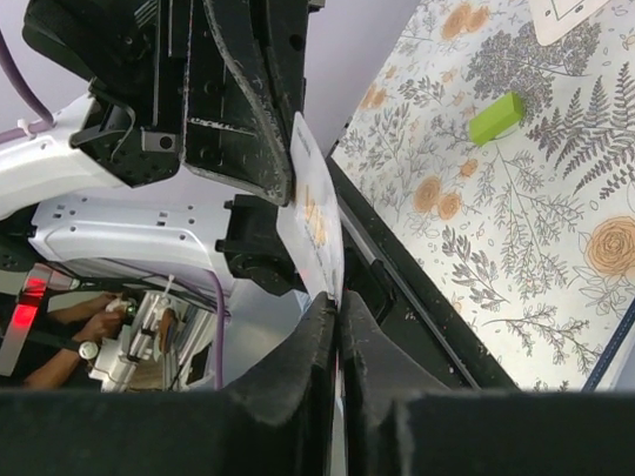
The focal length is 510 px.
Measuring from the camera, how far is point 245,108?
0.712 ft

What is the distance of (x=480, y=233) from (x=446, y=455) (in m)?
0.415

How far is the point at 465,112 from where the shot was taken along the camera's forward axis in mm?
501

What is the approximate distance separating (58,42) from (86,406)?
31.3cm

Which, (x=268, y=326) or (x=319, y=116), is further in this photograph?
(x=319, y=116)

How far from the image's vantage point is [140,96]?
0.327m

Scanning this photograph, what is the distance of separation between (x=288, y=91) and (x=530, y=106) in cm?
29.1

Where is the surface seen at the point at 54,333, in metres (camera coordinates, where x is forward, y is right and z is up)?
(1.375, -0.694, -0.252)

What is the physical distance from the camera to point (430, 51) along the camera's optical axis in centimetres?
60.0

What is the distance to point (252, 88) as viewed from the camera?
8.01 inches

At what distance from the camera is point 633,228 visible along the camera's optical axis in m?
0.307

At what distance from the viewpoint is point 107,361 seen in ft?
4.660

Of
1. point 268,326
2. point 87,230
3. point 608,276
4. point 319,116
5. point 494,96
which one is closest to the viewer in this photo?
point 608,276

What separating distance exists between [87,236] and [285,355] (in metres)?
0.464

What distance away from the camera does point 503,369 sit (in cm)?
35.8

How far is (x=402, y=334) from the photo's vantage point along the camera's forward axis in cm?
46.8

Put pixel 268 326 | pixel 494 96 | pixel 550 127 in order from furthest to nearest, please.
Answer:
pixel 268 326, pixel 494 96, pixel 550 127

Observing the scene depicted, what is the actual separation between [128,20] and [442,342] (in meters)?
0.324

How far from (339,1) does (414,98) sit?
0.239 meters

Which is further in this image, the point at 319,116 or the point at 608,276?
the point at 319,116

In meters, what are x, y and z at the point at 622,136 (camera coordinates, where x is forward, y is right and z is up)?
(0.335, 0.209, 0.069)

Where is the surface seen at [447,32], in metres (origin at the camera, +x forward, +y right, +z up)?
(0.580, 0.151, 0.238)

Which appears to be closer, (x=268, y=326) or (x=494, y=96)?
(x=494, y=96)
